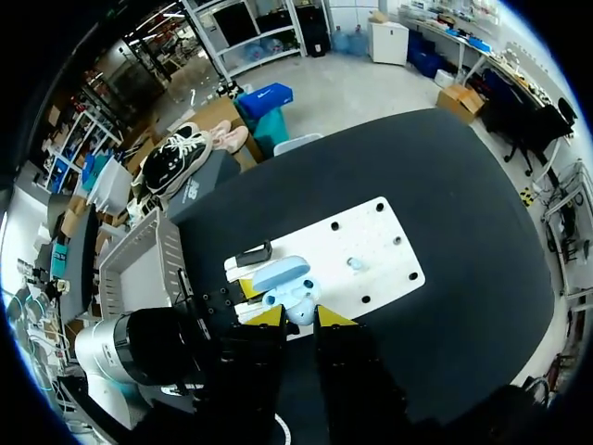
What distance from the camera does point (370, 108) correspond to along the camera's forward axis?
1393mm

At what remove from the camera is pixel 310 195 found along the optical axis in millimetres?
342

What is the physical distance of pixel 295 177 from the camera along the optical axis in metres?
0.363

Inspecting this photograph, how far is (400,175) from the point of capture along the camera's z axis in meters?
0.319

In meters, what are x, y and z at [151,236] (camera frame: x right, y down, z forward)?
(-0.359, 0.010, 0.371)

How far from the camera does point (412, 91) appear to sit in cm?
138.3

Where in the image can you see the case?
[294,295]

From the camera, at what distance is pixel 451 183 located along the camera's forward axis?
29.1cm

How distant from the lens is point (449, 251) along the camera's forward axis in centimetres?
25.8

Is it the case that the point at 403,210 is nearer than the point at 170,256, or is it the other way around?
the point at 403,210

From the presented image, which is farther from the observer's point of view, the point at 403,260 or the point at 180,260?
the point at 180,260

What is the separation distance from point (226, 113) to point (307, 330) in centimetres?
110.6

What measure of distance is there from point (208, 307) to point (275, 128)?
3.845ft

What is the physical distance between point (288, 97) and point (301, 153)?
3.431ft

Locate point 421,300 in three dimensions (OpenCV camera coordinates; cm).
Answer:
(18.6, 10.5, 24.8)

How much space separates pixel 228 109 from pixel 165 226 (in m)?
0.898

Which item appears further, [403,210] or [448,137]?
[448,137]

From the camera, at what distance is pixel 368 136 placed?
362 mm
